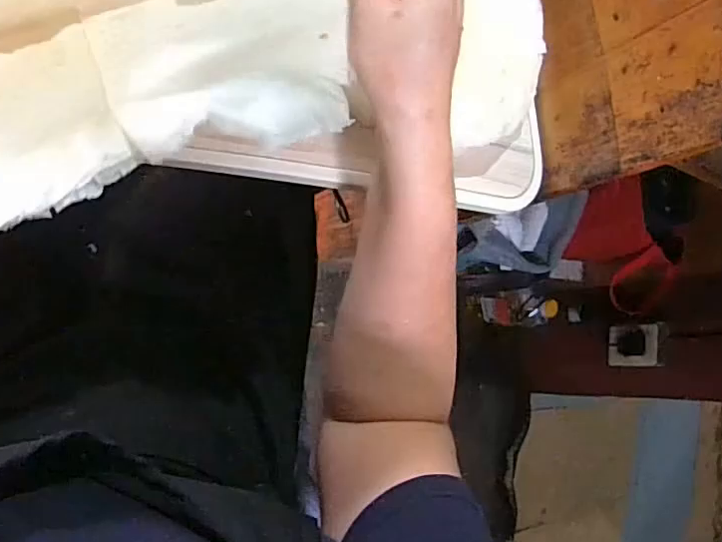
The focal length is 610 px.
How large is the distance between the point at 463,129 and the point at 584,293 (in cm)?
84.7

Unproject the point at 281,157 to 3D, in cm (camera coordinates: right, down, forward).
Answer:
(-4.8, -6.9, 37.1)

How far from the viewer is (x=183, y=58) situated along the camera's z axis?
0.26 m

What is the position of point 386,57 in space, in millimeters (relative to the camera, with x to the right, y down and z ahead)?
(17, -100, 283)

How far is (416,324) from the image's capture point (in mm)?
356

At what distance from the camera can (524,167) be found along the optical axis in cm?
48.4

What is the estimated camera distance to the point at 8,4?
0.846ft

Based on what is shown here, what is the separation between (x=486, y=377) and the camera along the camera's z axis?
138.1 centimetres

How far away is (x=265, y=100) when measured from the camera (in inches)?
10.42

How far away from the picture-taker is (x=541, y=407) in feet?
4.59

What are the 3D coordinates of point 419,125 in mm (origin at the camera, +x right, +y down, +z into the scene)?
(31, -69, 295)

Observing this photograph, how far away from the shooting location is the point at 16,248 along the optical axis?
1.646 feet

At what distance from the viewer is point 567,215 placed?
82.5 cm

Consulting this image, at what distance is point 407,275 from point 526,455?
1229mm
